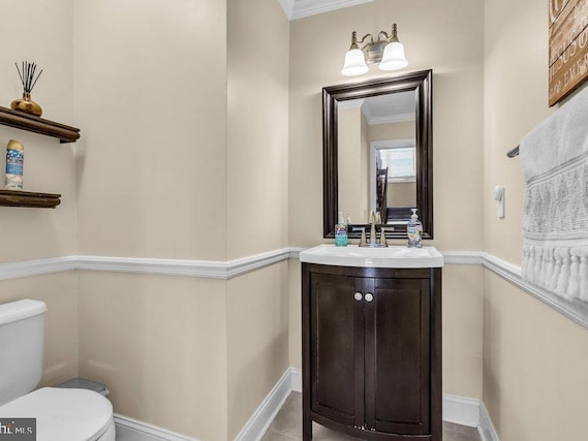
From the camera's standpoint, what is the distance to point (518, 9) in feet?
3.92

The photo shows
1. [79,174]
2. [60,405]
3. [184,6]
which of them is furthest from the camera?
[79,174]

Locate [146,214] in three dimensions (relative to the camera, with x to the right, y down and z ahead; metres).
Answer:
(-0.76, -0.03, 1.51)

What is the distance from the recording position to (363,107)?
189cm

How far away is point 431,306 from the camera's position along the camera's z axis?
1306 mm

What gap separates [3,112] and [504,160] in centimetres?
223

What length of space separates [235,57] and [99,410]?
1.60m

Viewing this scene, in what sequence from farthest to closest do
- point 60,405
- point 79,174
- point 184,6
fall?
point 79,174 > point 184,6 > point 60,405

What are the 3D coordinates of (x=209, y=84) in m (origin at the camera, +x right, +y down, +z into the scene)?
(-0.39, -0.64, 1.38)

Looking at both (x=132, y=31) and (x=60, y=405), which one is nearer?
(x=60, y=405)

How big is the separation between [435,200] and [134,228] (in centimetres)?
170

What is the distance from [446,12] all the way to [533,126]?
1105 millimetres

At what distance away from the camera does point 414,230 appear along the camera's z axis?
170 centimetres

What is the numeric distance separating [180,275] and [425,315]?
1155 mm

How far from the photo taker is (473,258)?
5.50 ft

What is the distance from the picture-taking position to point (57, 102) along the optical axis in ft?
5.28

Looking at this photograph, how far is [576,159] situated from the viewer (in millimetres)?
657

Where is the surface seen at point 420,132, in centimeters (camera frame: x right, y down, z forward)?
(76, -53, 177)

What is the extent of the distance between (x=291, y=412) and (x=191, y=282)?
109 centimetres

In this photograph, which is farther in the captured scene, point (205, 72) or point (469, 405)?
point (469, 405)

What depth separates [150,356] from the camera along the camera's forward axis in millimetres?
1509

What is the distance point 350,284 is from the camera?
4.59 ft

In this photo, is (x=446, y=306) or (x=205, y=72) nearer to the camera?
(x=205, y=72)
